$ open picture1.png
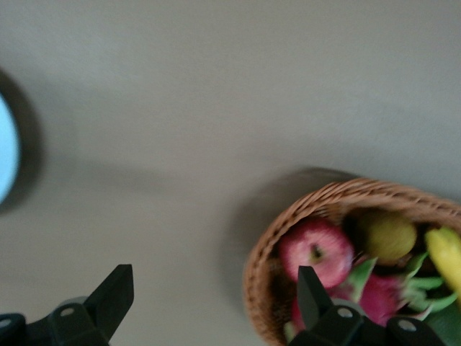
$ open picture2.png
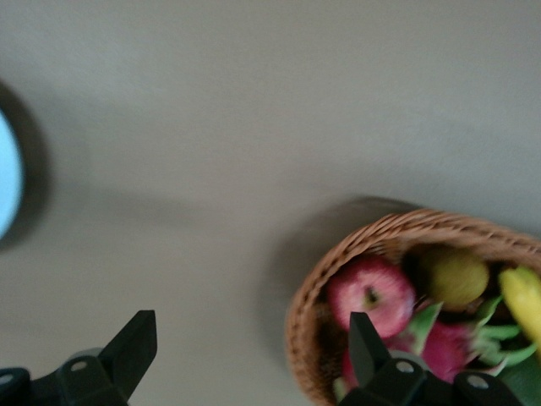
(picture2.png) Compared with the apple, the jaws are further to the left in the image.
